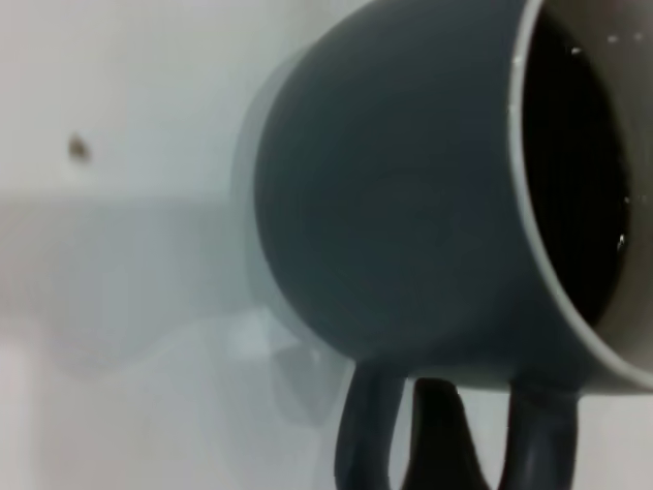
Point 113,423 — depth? 15.1 centimeters
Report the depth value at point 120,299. 15.2 centimeters
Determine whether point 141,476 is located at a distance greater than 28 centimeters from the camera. no
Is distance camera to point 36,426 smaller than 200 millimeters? yes
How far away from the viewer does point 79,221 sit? 14.8 centimeters
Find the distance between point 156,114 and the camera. 15.6 centimeters
